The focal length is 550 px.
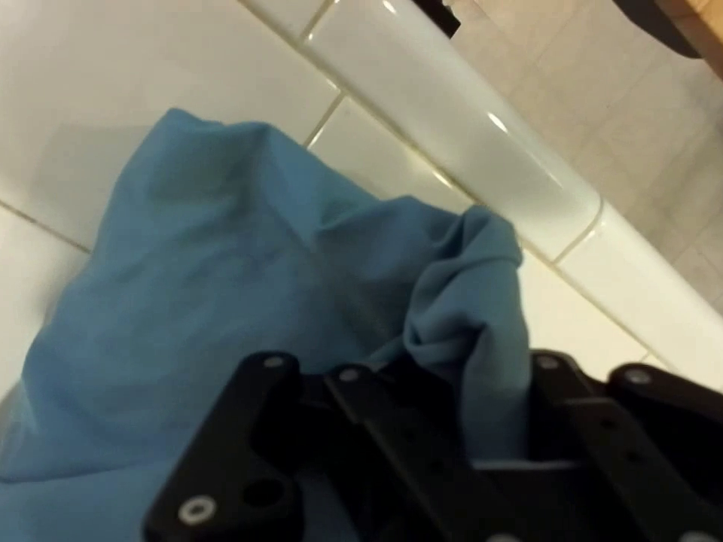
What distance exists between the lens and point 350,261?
0.175 metres

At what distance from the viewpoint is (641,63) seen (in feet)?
3.916

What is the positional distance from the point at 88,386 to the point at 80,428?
0.047 feet

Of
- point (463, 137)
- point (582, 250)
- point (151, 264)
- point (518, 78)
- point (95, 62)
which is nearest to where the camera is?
point (151, 264)

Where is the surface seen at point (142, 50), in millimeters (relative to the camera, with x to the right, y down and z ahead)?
(-79, -80, 202)

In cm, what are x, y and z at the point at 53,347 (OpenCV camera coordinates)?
(-10.1, 2.5, 18.4)

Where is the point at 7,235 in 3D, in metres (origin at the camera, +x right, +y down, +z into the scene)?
(-0.135, -0.014, 0.215)

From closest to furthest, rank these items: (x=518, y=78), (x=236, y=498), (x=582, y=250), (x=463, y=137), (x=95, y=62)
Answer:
(x=236, y=498), (x=95, y=62), (x=463, y=137), (x=582, y=250), (x=518, y=78)

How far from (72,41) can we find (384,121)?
0.117 meters

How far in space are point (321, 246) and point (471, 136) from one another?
0.332 ft

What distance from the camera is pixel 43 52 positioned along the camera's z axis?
19.6 cm

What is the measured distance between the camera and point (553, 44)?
3.740 feet

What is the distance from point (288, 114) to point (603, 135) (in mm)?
1195

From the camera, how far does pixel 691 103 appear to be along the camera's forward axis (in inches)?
49.34

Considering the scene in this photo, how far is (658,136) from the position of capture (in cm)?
126.8

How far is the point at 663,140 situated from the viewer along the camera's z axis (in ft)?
4.180

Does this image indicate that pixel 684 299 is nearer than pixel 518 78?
Yes

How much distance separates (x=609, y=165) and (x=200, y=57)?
1.251 m

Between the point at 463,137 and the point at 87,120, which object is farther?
the point at 463,137

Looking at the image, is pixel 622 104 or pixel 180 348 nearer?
pixel 180 348

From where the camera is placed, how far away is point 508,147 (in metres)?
0.245

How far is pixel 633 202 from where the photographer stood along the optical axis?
52.01 inches

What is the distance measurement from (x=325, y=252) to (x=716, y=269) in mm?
1594
